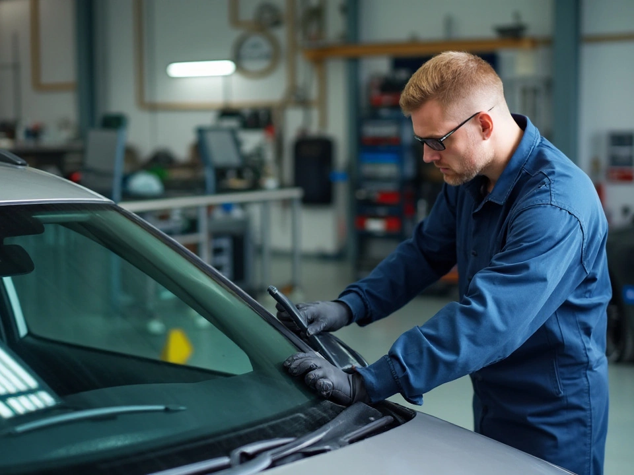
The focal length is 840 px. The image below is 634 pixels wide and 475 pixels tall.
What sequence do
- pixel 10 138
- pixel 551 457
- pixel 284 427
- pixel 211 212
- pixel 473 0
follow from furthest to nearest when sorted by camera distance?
1. pixel 10 138
2. pixel 473 0
3. pixel 211 212
4. pixel 551 457
5. pixel 284 427

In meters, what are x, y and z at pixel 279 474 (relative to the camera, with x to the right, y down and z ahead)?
(-0.05, 0.33, 1.17)

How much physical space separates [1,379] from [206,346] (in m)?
0.81

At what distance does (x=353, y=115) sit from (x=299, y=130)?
81 centimetres

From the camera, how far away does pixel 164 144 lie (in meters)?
10.4

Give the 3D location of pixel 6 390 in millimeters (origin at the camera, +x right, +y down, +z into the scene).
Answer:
(-486, 239, 1284)

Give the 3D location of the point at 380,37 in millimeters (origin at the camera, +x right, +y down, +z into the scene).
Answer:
(666, -2094, 8803)

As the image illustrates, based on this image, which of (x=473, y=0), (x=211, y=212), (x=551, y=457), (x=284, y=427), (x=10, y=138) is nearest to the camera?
(x=284, y=427)

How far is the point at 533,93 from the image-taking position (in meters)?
7.79

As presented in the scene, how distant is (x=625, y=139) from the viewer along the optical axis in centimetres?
773

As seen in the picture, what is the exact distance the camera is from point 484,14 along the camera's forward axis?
8.28 meters

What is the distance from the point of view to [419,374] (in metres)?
1.47

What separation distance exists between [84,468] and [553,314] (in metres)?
0.97

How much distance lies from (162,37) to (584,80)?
5093 millimetres

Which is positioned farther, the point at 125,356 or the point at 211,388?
the point at 125,356

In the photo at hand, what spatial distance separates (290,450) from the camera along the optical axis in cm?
125

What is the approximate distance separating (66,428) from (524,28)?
725 centimetres

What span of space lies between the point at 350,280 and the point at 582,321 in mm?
6362

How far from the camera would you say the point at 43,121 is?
447 inches

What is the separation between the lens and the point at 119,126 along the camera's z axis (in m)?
5.65

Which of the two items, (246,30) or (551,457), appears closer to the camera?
(551,457)

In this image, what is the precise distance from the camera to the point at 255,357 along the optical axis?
1.59 metres

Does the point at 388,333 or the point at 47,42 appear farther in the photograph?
the point at 47,42
